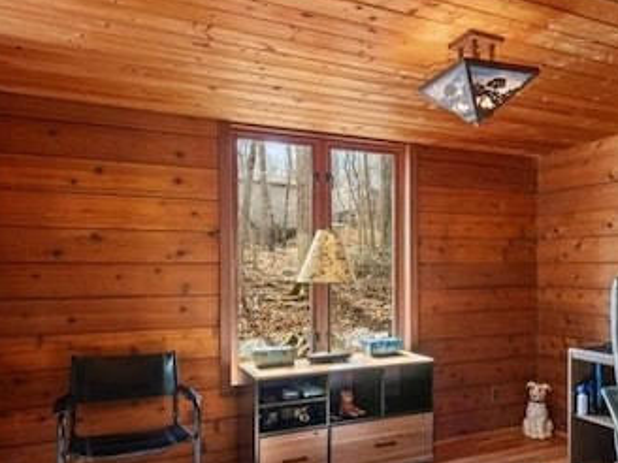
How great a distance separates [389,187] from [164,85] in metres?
1.62

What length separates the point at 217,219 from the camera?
336cm

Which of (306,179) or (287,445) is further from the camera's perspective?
(306,179)

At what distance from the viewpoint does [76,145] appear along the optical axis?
3143 mm

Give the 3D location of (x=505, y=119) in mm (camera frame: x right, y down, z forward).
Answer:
(1138, -637, 3290)

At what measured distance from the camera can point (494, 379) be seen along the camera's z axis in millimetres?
3991

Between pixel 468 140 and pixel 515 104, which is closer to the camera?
pixel 515 104

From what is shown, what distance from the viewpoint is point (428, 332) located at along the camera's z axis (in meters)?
3.83

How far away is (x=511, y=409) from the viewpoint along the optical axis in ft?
13.2

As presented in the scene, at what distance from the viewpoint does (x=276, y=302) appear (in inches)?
139

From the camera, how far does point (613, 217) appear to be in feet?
11.7

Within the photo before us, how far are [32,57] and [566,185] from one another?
10.7 feet

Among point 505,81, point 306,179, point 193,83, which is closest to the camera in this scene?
point 505,81

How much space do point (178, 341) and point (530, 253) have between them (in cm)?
259

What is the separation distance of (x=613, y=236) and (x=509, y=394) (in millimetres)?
1349

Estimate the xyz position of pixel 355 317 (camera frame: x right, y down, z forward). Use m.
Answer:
(0.31, 0.56, 3.71)

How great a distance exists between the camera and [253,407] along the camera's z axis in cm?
306

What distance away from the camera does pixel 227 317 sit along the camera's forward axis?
3.32 metres

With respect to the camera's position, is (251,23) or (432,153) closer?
(251,23)

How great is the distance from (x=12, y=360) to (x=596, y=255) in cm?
346

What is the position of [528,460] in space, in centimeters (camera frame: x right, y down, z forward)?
(137, 143, 338)

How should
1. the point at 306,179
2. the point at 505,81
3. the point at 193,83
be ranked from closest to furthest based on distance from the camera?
the point at 505,81 < the point at 193,83 < the point at 306,179

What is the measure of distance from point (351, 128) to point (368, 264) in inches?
34.4
